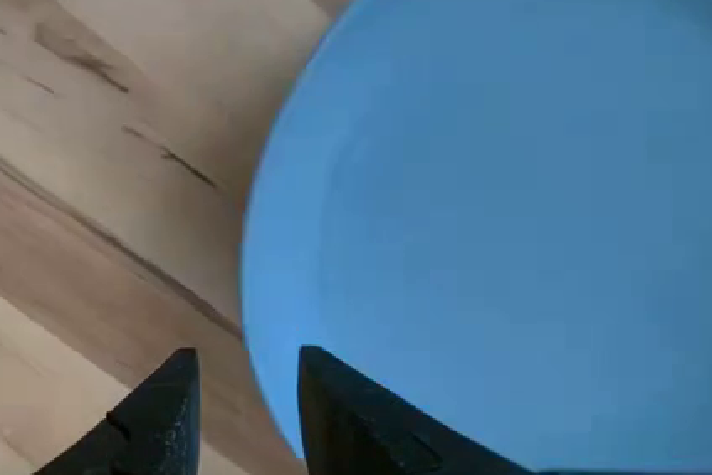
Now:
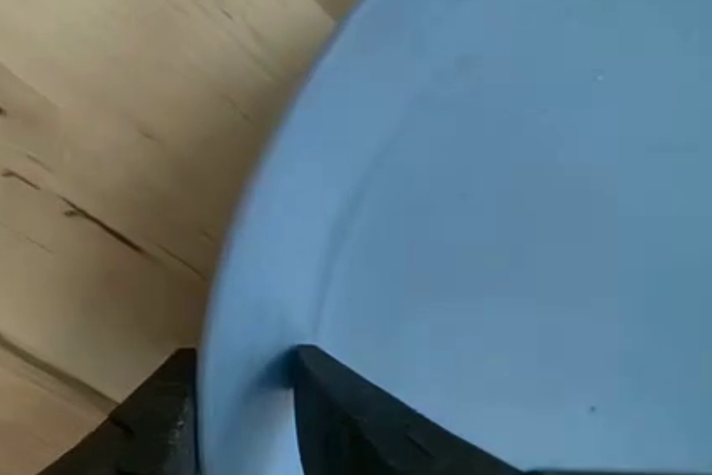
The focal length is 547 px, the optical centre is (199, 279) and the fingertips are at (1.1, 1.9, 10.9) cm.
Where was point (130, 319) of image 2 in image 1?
[202, 231]
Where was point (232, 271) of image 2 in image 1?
[255, 212]
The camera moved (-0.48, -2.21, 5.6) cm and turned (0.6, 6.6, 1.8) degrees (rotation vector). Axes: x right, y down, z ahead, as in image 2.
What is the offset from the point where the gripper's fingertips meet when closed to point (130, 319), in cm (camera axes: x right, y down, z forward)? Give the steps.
In image 1: (202, 231)
Lens distortion: small
Without the rotation = (202, 231) rotated by (-0.6, -6.6, -1.8) degrees = (137, 237)
Shift in y = 237 - 319 = -82 px
Pixels from centre = 237 - 279 = -42 px
Depth = (focal length * move down - pixels from centre * move ahead) / shift = (547 * (-2.21) - (-42) * 5.6) / (-82) = (-1208.87 - (-235.2)) / (-82) = -973.67 / (-82) = 11.9 cm
Right of the camera = (x - centre x) * depth / focal length = (130 - 199) * 11.9 / 547 = -1.5 cm
Down from the camera = (y - centre y) * depth / focal length = (319 - 279) * 11.9 / 547 = 0.9 cm
Offset = (right, down, depth) - fingertips = (-1.5, 0.9, 11.9) - (1.1, 1.9, 10.9) = (-2.6, -1.0, 1.0) cm
Is that point where the fingertips would close? maybe
